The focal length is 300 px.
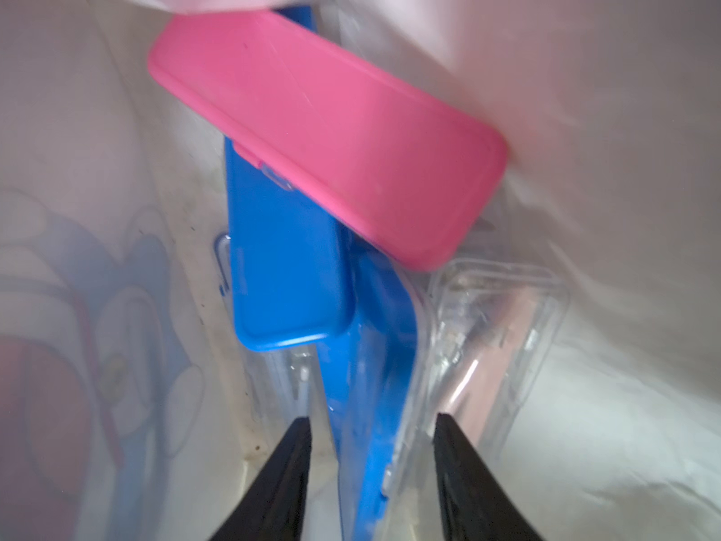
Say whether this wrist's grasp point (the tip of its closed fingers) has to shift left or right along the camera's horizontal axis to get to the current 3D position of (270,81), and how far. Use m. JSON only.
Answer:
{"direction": "left", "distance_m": 0.036}

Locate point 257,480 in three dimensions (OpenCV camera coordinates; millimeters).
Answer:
(-24, 46, 71)

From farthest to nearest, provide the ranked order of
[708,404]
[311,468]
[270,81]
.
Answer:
1. [311,468]
2. [270,81]
3. [708,404]

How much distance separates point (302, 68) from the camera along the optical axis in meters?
0.113

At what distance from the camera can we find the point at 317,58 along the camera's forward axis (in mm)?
112

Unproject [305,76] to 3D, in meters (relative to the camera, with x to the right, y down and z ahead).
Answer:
(-0.020, -0.068, 0.113)

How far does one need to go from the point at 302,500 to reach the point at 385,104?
0.396 ft

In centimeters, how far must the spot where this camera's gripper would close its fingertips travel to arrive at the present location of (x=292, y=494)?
2.6

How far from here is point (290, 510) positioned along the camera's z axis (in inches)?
3.00

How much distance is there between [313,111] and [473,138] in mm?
58

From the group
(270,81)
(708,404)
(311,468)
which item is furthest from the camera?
(311,468)

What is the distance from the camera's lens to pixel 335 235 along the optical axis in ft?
0.403

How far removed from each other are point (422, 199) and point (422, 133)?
2.1cm

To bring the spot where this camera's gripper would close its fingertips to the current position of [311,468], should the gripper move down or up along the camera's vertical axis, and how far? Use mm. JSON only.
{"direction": "down", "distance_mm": 86}

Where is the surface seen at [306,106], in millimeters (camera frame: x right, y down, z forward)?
(-20, -57, 112)

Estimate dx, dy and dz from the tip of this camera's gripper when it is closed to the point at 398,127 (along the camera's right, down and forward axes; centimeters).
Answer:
(1.2, -9.6, 0.9)

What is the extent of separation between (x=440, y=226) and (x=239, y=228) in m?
0.082

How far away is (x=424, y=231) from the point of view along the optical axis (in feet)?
0.335

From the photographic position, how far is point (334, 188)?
0.358 ft

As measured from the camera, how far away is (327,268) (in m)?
0.123

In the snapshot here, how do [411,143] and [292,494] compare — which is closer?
[292,494]

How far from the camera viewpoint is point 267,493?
6.8 centimetres

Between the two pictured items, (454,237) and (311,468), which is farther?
(311,468)

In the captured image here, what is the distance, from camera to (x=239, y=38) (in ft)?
0.391

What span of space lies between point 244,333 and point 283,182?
60mm

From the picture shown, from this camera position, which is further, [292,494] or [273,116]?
[273,116]
